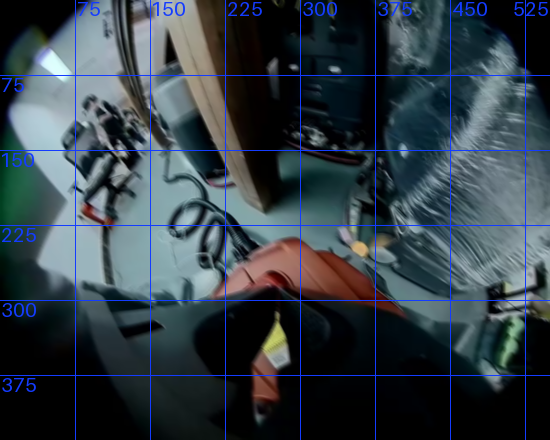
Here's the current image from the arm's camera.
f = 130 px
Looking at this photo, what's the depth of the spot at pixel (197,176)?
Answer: Around 36.1 in.
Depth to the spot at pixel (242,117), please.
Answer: I'd estimate 11.4 in.
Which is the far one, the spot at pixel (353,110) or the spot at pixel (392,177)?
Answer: Probably the spot at pixel (353,110).
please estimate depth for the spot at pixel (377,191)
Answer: 19.8 in from the camera.
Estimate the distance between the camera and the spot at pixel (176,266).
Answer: About 23.8 in from the camera.
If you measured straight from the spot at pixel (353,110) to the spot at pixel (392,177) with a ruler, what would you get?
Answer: I get 19.1 in.
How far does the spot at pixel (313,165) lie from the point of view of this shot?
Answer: Looks like 32.5 in.
